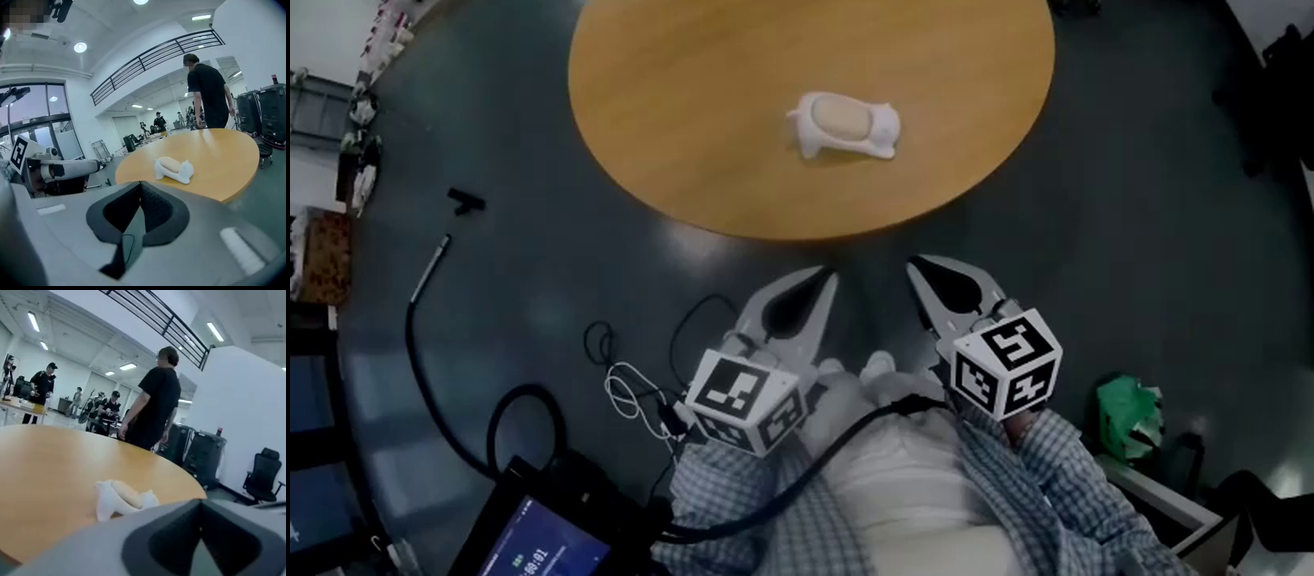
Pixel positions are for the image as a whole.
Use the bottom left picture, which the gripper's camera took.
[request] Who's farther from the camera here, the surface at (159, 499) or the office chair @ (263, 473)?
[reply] Probably the office chair @ (263, 473).
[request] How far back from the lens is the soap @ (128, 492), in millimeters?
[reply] That's 326 mm.
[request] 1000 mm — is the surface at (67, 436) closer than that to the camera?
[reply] Yes.
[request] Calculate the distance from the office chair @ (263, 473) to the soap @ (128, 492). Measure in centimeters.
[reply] Roughly 233.6 cm in a straight line.
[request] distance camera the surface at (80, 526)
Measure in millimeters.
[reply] It's about 245 mm away.
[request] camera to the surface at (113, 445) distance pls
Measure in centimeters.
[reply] 84.3 cm from the camera.
